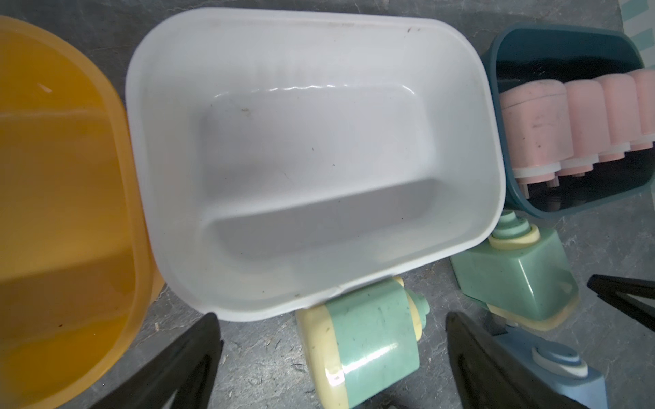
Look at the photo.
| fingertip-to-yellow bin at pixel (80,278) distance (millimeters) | 174 |
